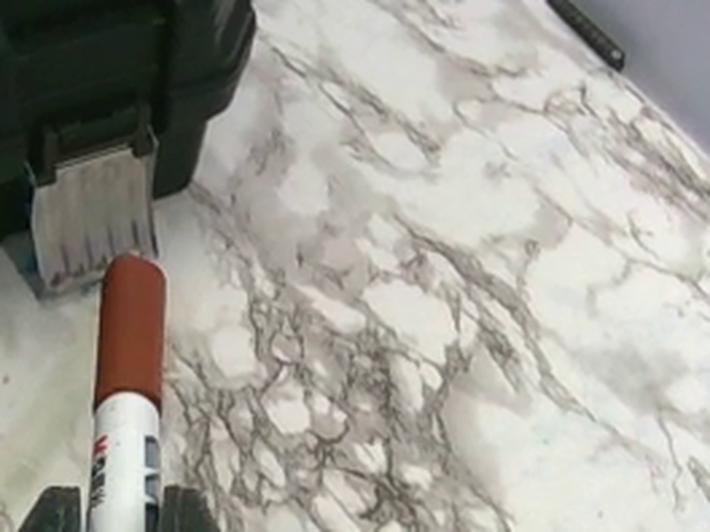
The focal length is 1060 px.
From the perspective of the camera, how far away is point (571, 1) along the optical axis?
0.787 metres

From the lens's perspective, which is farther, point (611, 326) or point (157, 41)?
point (611, 326)

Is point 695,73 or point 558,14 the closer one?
point 695,73

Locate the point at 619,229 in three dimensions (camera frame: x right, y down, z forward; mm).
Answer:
(153, -20, 663)

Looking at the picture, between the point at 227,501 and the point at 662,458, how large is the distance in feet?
0.747

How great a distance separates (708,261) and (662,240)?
0.093 feet

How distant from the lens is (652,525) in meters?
0.533

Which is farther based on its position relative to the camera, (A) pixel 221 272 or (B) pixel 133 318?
(A) pixel 221 272

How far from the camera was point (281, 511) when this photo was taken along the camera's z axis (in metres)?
0.487

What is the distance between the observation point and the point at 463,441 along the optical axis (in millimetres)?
537

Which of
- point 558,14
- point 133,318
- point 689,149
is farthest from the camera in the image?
point 558,14

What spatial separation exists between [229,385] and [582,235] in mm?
243

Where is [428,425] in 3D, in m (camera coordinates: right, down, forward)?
(0.036, 0.081, 0.538)

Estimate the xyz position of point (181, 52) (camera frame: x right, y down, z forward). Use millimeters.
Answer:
(-79, -96, 481)

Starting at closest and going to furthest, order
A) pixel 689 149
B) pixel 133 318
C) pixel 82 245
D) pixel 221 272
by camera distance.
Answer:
pixel 133 318, pixel 82 245, pixel 221 272, pixel 689 149

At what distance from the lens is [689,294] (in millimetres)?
642

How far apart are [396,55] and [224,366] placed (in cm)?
28.3

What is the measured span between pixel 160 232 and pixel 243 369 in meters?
0.098

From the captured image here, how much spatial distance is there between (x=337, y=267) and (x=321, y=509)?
15.0 centimetres

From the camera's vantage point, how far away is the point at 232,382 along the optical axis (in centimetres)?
52.6

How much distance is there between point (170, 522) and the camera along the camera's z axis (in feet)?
0.414

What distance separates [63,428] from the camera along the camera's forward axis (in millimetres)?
485

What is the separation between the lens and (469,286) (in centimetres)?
60.6
